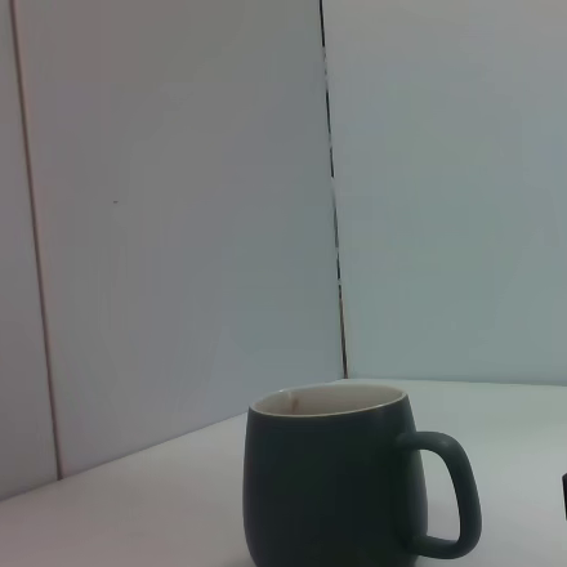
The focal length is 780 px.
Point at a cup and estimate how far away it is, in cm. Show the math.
Location: (333, 473)
Edges: (244, 499), (472, 474)
Size in the image = √((472 − 244)² + (499 − 474)²) = 229 px
True size ≈ 10.9 cm
Distance from the camera = focal length × true size / size in the image = 780 × 10.9 / 229 = 37.1 cm
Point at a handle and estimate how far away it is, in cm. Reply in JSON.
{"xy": [431, 441], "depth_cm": 35.9}
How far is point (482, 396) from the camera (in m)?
0.78
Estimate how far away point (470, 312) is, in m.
0.84
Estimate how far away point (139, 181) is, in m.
0.65
